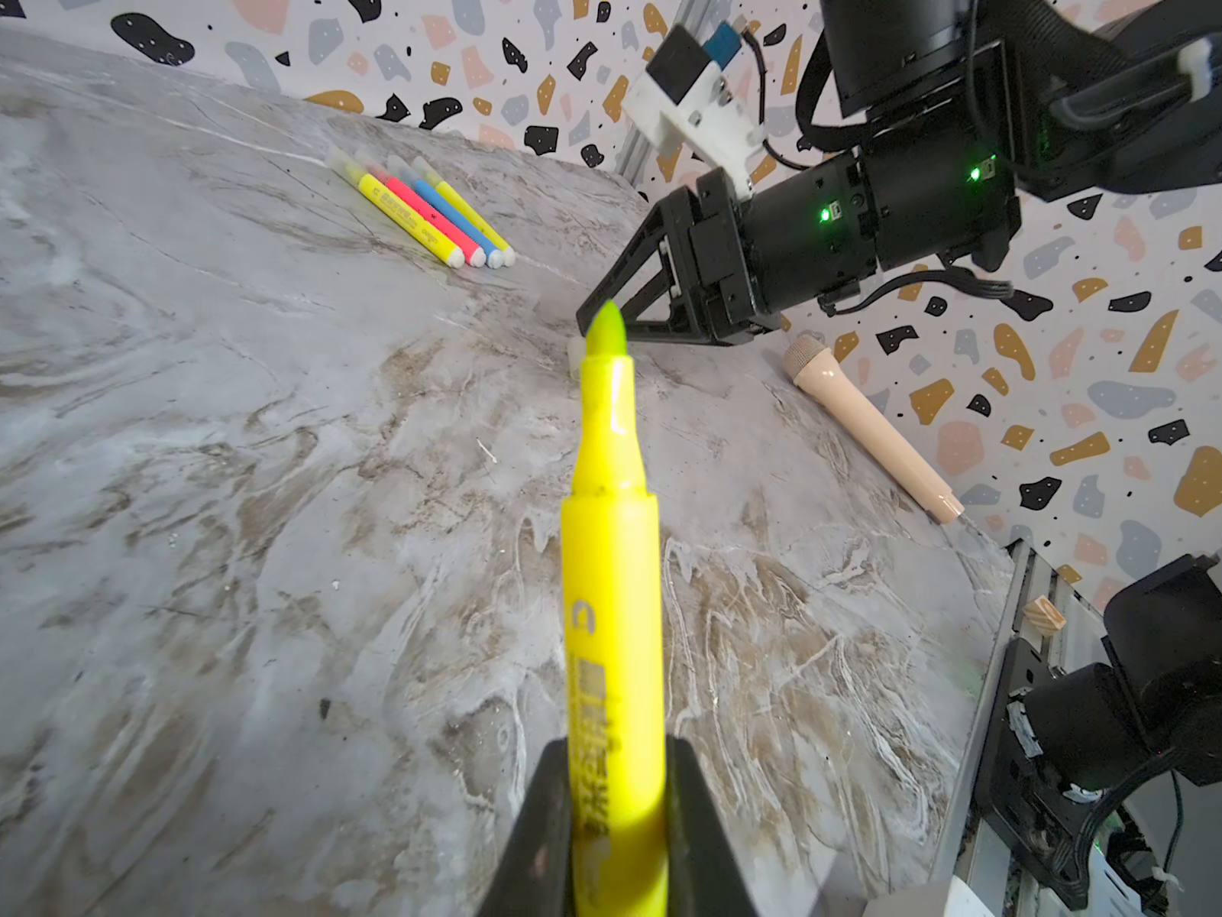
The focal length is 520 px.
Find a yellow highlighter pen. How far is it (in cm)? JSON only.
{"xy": [612, 842], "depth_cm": 6.7}
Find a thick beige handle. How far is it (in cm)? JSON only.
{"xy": [820, 377], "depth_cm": 54.8}
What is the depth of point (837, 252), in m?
0.244
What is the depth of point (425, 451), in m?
0.281
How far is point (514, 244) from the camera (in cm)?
47.9
